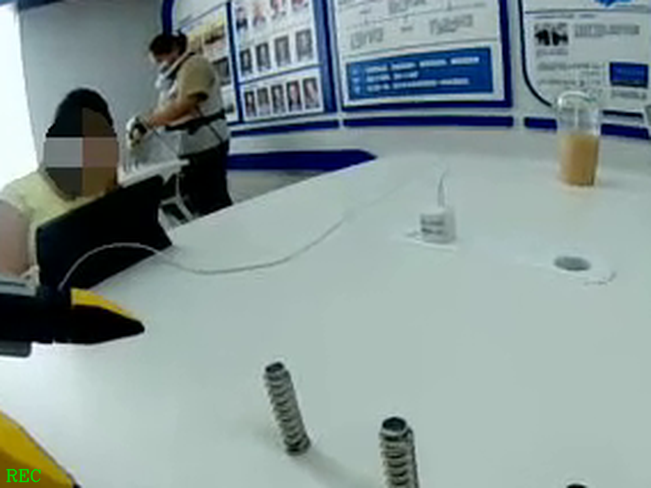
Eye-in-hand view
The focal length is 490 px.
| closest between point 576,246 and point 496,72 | point 576,246 |
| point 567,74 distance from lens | 1.94 metres |
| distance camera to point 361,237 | 0.63 metres |
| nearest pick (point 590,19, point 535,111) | point 590,19 |
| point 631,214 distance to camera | 0.61 metres |
